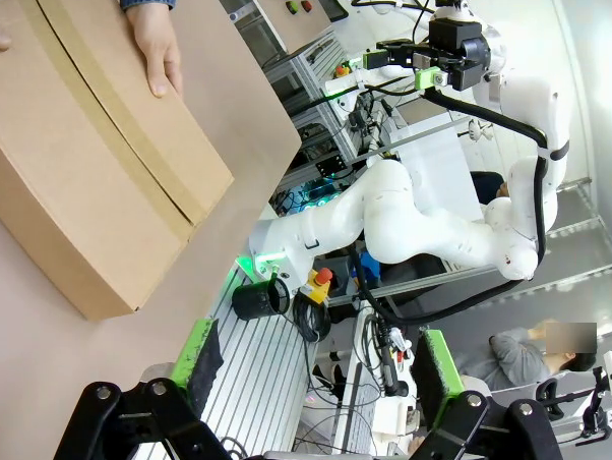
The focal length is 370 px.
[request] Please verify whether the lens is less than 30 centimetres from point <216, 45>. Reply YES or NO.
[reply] NO.
